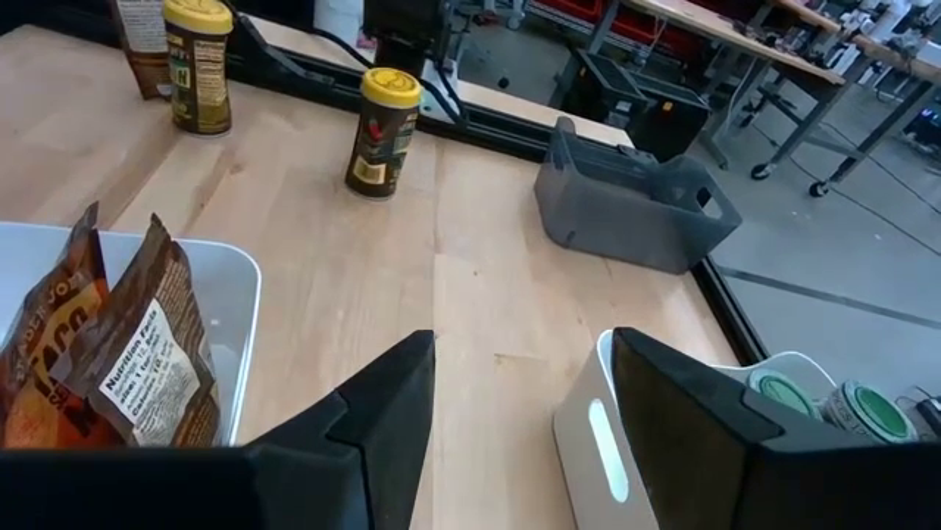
**Question:** Is the target, the bin at column 221, row 339, left or right of where the fingers are?
**Answer:** left

**Question:** Moving forward 31 cm along where it's aimed, does the hand stay short of the bin at column 221, row 339?
**Answer:** no

